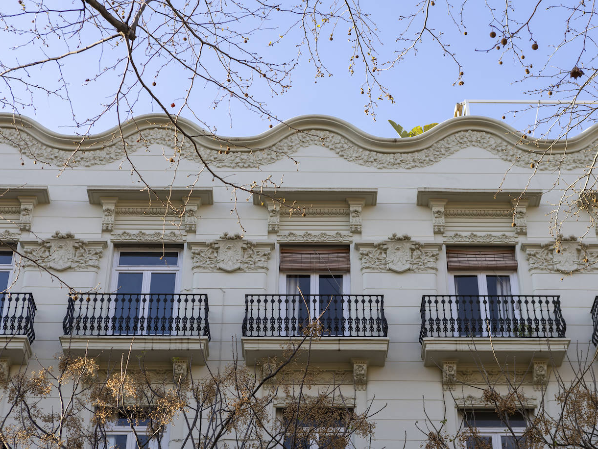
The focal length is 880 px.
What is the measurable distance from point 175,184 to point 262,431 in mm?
5170

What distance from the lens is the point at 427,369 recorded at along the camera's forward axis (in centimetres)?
1415

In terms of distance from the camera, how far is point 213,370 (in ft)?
46.1

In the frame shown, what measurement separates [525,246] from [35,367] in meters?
8.50

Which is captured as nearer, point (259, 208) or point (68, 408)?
point (68, 408)

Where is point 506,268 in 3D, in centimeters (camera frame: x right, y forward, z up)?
(367, 1549, -77)

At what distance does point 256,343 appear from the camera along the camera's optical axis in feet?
45.3

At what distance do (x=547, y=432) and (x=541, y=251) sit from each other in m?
4.93

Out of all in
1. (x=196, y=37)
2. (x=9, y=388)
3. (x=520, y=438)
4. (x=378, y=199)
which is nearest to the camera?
(x=196, y=37)

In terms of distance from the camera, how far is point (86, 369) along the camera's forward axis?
40.9ft

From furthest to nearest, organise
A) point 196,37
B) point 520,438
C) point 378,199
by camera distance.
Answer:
1. point 378,199
2. point 520,438
3. point 196,37

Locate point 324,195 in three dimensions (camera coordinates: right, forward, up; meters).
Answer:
(0.45, 15.63, 0.52)

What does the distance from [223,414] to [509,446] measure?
4387 mm

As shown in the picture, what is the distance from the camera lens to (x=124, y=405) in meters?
11.4

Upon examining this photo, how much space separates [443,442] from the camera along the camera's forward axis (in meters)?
11.7

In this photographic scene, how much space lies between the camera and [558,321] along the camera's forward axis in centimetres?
1411

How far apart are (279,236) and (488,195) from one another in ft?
12.4

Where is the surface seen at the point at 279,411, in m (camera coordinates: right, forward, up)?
(-0.31, 13.97, -2.97)

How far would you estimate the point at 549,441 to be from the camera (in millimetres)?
13274

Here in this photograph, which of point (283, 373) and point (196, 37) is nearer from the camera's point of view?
point (196, 37)

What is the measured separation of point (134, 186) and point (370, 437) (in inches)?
259

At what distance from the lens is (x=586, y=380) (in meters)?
13.9

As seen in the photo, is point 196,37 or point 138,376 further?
point 138,376
